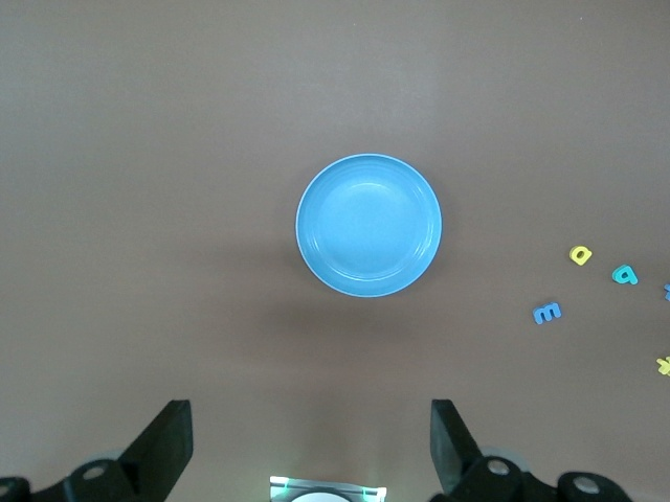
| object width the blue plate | 196 mm |
